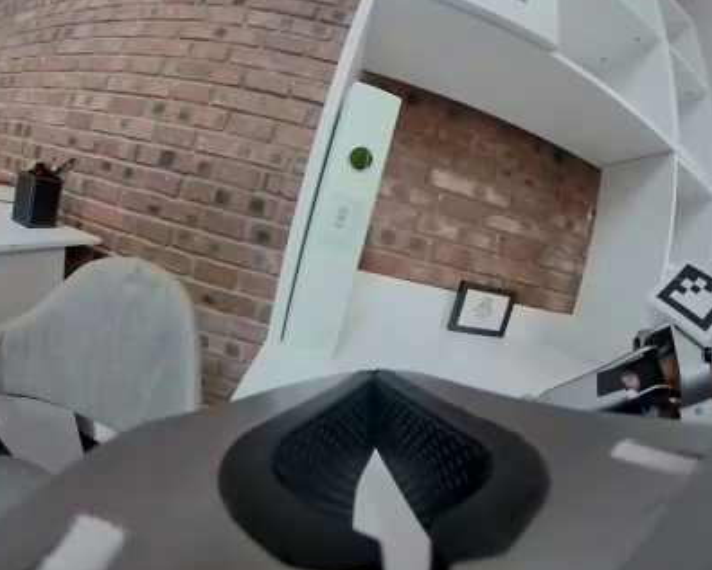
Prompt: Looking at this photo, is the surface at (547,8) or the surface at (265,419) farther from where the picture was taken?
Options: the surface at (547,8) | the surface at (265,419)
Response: the surface at (547,8)

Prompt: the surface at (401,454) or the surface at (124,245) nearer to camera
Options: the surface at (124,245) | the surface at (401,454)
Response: the surface at (401,454)

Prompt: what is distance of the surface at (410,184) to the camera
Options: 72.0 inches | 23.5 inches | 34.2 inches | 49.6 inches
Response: 23.5 inches

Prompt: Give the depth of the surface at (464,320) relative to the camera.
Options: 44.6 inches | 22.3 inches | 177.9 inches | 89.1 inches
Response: 22.3 inches

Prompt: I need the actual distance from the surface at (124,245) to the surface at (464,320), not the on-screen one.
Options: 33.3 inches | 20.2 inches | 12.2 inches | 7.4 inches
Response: 33.3 inches

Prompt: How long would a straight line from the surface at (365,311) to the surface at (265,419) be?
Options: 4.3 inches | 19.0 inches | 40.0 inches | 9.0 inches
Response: 19.0 inches

